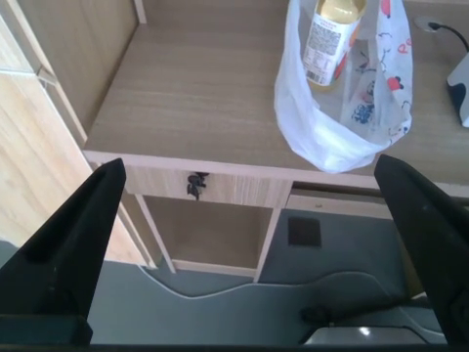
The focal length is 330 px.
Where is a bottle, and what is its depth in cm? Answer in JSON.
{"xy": [337, 16], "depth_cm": 45.0}
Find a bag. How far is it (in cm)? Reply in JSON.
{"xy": [319, 122], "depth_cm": 39.3}
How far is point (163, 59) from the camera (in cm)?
60.9
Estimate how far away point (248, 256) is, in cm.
103.3
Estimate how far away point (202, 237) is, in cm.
105.9
